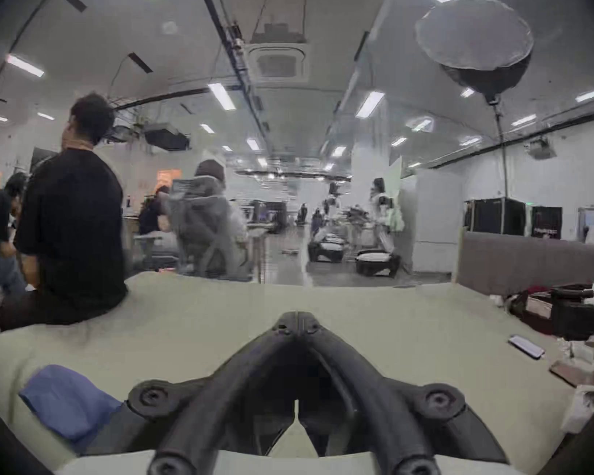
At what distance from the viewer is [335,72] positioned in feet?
13.617

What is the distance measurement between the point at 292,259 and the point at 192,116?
20.103 feet

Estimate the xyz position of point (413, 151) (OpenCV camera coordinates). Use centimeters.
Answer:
(426.1, -308.6, 637.6)

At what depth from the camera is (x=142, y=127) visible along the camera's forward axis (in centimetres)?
488.9

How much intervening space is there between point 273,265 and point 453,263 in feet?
10.284

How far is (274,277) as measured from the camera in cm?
283.3

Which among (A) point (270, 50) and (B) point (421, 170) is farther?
(B) point (421, 170)

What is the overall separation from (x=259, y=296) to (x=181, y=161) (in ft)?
21.700

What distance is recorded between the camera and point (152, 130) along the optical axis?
4.735 metres

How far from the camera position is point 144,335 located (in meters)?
0.469

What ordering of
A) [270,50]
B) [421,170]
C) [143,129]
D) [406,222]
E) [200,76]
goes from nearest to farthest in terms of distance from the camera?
[270,50] < [421,170] < [406,222] < [200,76] < [143,129]

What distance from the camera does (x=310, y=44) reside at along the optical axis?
2035mm

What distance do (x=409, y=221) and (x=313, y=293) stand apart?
116.08 inches

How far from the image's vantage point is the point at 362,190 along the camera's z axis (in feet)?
18.220

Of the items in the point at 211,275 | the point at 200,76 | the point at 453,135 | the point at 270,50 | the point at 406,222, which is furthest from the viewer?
the point at 453,135

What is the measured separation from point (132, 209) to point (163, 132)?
4555 millimetres

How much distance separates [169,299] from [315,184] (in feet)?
22.819

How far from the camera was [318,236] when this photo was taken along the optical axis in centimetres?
397.1

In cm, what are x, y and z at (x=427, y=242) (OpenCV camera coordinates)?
(212.7, 10.0, 296.3)

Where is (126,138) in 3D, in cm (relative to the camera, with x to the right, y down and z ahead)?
(-563.0, -316.1, 474.3)

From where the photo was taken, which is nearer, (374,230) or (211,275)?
(211,275)

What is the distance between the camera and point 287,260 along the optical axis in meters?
3.945

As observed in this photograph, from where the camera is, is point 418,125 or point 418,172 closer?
point 418,172
